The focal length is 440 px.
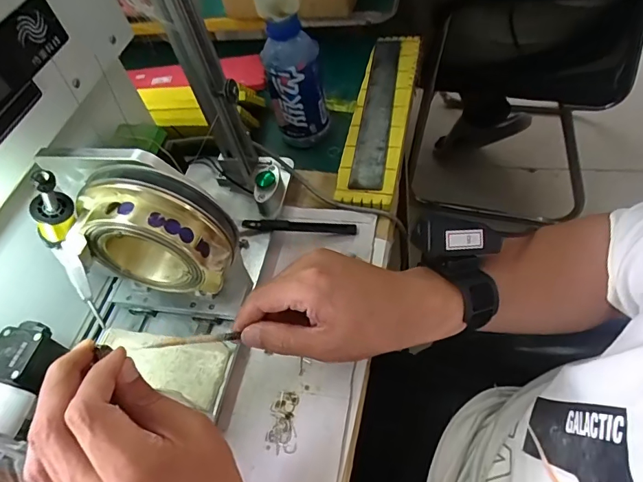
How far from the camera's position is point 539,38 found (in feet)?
2.804

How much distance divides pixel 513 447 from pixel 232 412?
0.246 meters

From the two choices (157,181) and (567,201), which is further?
(567,201)

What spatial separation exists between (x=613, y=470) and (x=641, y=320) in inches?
4.00

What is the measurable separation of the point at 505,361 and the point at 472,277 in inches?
7.88

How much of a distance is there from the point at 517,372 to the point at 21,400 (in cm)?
48.4

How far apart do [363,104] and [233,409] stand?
1.401 feet

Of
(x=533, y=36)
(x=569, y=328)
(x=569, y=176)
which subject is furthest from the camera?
(x=569, y=176)

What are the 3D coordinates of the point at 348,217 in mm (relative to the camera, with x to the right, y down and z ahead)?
(31, -27, 508)

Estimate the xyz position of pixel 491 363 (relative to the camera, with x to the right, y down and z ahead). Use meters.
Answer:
(0.196, 0.142, 0.512)

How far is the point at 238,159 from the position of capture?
0.519 m

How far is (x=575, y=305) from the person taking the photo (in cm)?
39.7

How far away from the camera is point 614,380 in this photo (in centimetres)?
29.7

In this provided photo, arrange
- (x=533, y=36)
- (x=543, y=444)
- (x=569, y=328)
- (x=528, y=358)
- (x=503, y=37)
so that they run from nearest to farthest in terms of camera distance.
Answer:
(x=543, y=444) < (x=569, y=328) < (x=528, y=358) < (x=533, y=36) < (x=503, y=37)

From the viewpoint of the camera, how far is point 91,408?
0.243m

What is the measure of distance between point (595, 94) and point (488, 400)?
807mm

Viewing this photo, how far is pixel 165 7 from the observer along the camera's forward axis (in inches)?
14.91

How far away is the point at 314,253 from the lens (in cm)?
34.0

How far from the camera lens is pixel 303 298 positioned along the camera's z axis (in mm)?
320

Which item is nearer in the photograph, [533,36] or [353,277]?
[353,277]

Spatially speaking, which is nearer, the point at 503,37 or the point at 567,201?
the point at 503,37

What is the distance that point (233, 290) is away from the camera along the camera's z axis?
42.7 centimetres

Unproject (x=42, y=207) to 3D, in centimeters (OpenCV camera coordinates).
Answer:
(-19.5, -2.3, 31.1)
